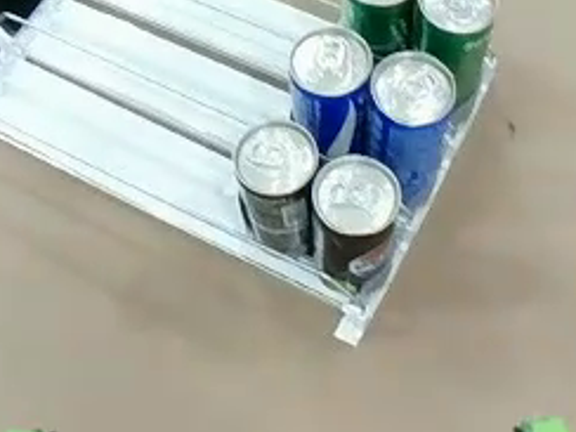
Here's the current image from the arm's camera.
What is the Euclidean distance between the green can at (456, 3) and the blue-and-white can at (329, 57)? -> 0.093 metres
Width of the black can at (357, 194) please. -> 0.046 metres
What's the range from the camera to the black can at (357, 194)? -> 0.498 metres
